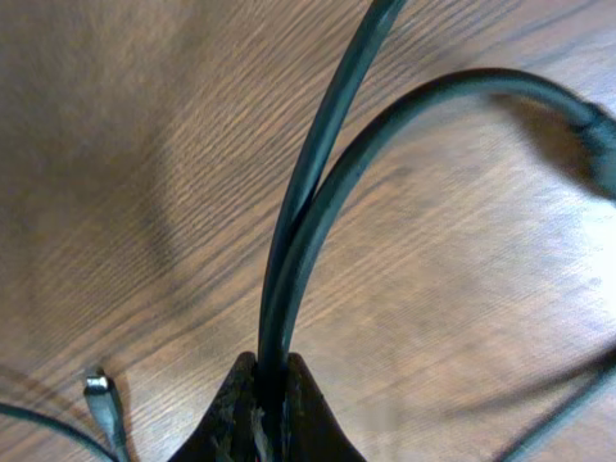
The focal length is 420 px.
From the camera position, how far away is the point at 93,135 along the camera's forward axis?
0.547 feet

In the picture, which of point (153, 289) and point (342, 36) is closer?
point (342, 36)

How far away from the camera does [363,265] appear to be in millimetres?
169

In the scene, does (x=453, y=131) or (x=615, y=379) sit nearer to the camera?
(x=453, y=131)

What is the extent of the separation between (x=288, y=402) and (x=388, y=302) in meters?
0.109

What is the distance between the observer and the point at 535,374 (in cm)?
17.4

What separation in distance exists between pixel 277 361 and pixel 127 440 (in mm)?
189

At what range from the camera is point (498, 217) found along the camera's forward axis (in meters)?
0.156

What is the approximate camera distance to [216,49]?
150 mm

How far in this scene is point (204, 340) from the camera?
0.192 meters

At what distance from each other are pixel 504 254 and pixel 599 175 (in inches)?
1.53

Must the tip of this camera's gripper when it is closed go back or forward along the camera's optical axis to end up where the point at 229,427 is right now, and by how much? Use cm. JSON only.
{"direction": "back", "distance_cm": 3.4}

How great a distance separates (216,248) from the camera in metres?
0.175

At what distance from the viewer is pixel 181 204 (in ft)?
0.562

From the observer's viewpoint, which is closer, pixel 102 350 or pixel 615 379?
pixel 615 379

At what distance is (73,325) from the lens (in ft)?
0.658

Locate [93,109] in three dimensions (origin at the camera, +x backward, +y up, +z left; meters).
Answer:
(-0.163, 0.050, 0.089)

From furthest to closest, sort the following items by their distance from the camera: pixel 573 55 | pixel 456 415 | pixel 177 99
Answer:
pixel 456 415 > pixel 177 99 > pixel 573 55

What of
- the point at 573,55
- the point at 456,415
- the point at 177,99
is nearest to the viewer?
the point at 573,55

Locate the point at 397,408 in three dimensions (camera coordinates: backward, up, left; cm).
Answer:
(-18.8, -7.9, -3.9)

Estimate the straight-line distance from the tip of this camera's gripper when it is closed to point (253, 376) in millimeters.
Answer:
17

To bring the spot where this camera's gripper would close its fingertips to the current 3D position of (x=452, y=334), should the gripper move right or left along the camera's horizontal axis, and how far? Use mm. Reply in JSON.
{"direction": "right", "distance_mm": 66}

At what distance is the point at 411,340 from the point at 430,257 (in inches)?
1.49

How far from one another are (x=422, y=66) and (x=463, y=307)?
92 mm

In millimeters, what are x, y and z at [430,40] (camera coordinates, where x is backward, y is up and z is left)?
(-141, 63, -40)

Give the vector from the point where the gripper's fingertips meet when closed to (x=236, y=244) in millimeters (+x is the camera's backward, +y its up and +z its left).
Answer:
(-79, 29, 22)

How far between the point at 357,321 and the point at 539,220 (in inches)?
3.05
